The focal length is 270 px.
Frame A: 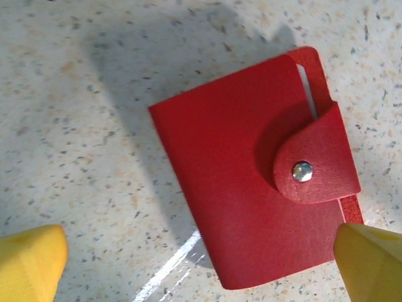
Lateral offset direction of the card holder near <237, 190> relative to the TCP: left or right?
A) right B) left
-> A) right
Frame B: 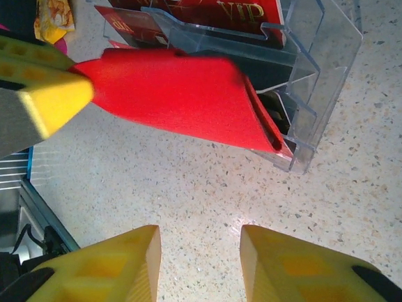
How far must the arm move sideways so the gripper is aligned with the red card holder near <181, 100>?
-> left: 9 millimeters
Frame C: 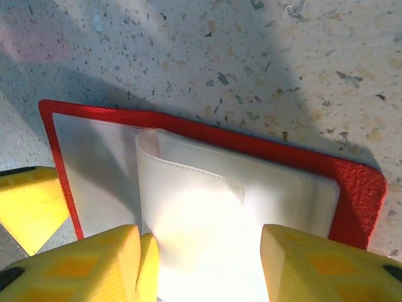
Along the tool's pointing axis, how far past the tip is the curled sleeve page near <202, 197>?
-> 18 millimeters
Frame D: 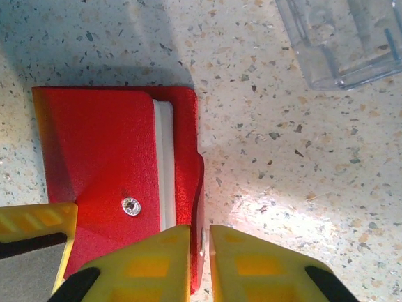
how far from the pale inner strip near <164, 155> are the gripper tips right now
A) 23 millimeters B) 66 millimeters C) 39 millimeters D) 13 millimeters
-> C) 39 millimeters
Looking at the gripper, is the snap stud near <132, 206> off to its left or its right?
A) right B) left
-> B) left
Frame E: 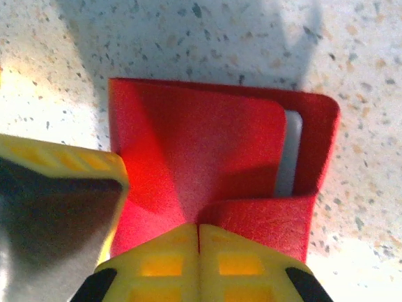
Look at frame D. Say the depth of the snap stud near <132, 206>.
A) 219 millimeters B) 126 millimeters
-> B) 126 millimeters
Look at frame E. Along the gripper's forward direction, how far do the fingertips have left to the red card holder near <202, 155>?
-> 19 millimeters
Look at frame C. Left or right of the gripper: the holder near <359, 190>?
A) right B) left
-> A) right
